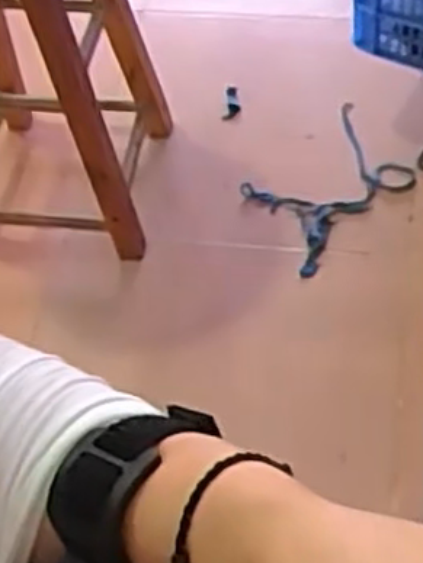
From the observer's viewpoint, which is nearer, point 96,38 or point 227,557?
point 227,557

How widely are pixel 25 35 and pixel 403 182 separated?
62.7 centimetres

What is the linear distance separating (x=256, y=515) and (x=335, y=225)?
4.122 ft

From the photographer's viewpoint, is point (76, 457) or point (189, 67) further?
point (189, 67)

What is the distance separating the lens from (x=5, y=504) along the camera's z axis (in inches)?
13.27

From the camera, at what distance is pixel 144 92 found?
5.270 feet

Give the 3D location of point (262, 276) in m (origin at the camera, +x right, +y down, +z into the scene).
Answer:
(0.076, -0.008, 1.478)

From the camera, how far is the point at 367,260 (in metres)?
1.45

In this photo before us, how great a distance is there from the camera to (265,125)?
1.64 meters

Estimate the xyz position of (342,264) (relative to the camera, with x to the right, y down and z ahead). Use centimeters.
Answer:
(19.4, -2.5, 145.5)

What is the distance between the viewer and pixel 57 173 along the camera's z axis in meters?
1.68

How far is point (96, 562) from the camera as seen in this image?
30.6 cm

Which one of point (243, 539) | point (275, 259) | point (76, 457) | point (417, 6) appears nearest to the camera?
point (243, 539)

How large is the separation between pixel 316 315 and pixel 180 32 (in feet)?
2.06

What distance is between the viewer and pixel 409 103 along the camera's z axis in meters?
1.57

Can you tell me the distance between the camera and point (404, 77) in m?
1.58

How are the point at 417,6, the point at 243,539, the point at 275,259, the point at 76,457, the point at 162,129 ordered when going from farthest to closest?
1. the point at 162,129
2. the point at 275,259
3. the point at 417,6
4. the point at 76,457
5. the point at 243,539

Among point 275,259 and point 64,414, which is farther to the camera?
point 275,259

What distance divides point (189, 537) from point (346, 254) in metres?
1.20

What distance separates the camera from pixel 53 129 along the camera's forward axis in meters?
1.69

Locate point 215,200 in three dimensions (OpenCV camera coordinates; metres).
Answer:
(0.007, -0.128, 1.564)

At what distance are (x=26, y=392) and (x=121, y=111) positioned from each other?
132.5 centimetres

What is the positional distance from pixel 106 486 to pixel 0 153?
151.1cm
